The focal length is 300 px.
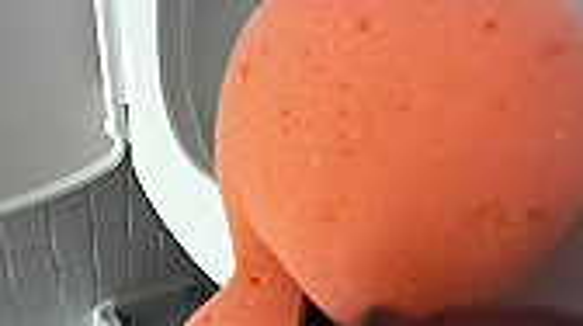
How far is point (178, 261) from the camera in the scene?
93.9 centimetres

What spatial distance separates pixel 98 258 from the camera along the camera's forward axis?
0.739m

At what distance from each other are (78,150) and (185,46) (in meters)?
0.174

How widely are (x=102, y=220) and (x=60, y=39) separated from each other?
0.503 metres

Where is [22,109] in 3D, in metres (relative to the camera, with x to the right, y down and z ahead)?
(-0.273, -0.059, 0.314)

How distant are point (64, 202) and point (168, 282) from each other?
1.415 ft

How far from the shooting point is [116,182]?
27.07 inches

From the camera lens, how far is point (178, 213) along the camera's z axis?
303mm

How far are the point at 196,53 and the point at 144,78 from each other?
66 millimetres

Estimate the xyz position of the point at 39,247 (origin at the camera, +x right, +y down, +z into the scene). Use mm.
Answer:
(-511, 173, 631)

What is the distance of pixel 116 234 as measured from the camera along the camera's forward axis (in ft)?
2.440

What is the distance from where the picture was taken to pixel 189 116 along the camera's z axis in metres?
0.339

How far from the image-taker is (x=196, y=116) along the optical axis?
34.9 centimetres

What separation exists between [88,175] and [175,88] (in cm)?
14.9

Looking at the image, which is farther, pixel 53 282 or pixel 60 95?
pixel 53 282

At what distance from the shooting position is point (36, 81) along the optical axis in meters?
0.314

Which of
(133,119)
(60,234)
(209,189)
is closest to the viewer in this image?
(209,189)

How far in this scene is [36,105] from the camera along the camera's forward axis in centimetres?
32.0

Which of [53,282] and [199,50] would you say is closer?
[199,50]

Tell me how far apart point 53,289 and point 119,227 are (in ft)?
0.625

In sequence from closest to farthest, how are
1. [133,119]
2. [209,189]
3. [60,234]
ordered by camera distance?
[209,189]
[133,119]
[60,234]

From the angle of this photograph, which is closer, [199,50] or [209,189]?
[209,189]

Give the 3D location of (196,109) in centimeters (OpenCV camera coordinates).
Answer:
(-10.1, -6.5, 35.1)
